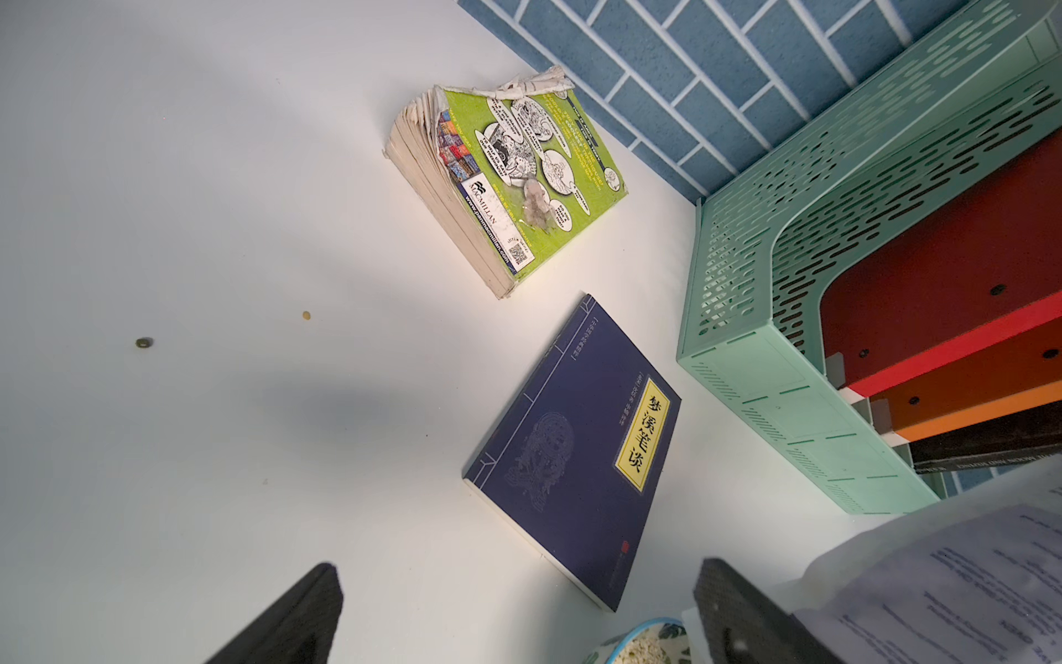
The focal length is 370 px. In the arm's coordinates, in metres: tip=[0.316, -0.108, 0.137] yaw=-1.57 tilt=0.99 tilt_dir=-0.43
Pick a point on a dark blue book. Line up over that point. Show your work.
Dark blue book: at (566, 466)
Going straight down, the gripper lands at: (390, 543)
Offset right in the image ~ 0.112 m
Offset up in the image ~ 0.042 m
Image right, in the arm's axes = (cos(yaw), sin(yaw)) = (cos(-1.57), sin(-1.57)) = (0.001, -1.000)
Image up, in the arm's axes = (-sin(yaw), cos(yaw)) = (1.000, 0.001)
Move = offset right * image right + offset up * image up = 0.112 * (0.001, -1.000) + 0.042 * (1.000, 0.001) = (0.042, -0.112) m
Target = tip + move = (0.316, -0.108) + (0.042, -0.112) = (0.358, -0.220) m
Distance to move = sqrt(0.042**2 + (-0.112)**2) = 0.120 m
Lined up to begin with (within 0.02 m)? 0.120 >= 0.02, so no
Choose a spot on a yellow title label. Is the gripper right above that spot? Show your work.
Yellow title label: at (647, 423)
Going straight down, the gripper lands at: (390, 543)
Offset right in the image ~ 0.199 m
Offset up in the image ~ 0.080 m
Image right, in the arm's axes = (cos(yaw), sin(yaw)) = (cos(-1.57), sin(-1.57)) = (0.001, -1.000)
Image up, in the arm's axes = (-sin(yaw), cos(yaw)) = (1.000, 0.001)
Move = offset right * image right + offset up * image up = 0.199 * (0.001, -1.000) + 0.080 * (1.000, 0.001) = (0.080, -0.199) m
Target = tip + move = (0.316, -0.108) + (0.080, -0.199) = (0.396, -0.307) m
Distance to move = sqrt(0.080**2 + (-0.199)**2) = 0.214 m
Lined up (within 0.02 m)? 0.214 >= 0.02, so no
